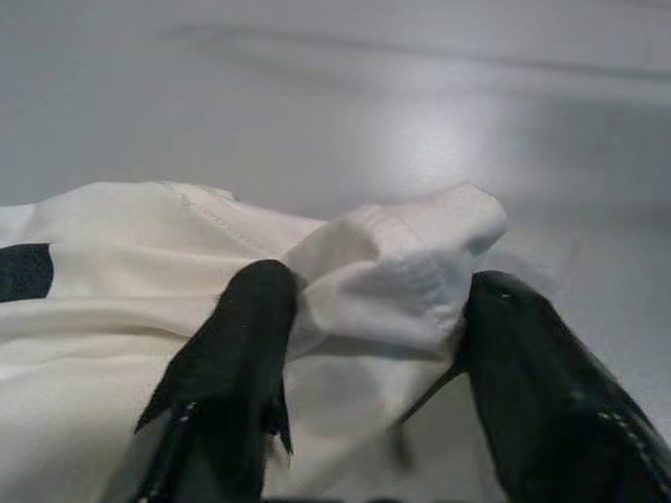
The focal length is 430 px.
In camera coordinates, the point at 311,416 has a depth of 9 cm.
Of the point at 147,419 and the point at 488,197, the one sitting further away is the point at 488,197.
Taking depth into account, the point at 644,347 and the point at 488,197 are 5 cm apart.
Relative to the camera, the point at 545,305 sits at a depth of 7 cm.
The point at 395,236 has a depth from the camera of 8 cm.
